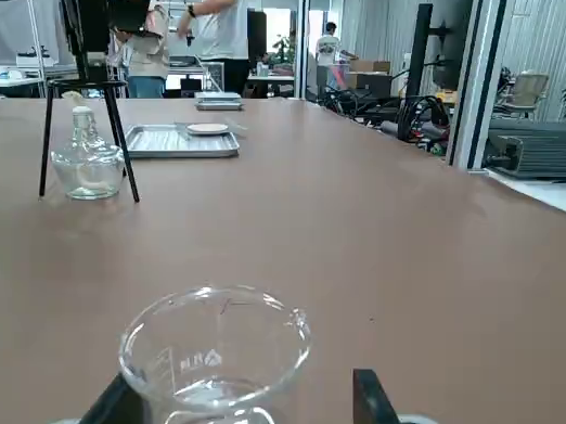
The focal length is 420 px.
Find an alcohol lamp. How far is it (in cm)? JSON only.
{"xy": [88, 162], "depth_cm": 45.6}
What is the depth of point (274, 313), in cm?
15.7
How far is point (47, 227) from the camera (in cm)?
39.5
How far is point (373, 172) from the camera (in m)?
0.62
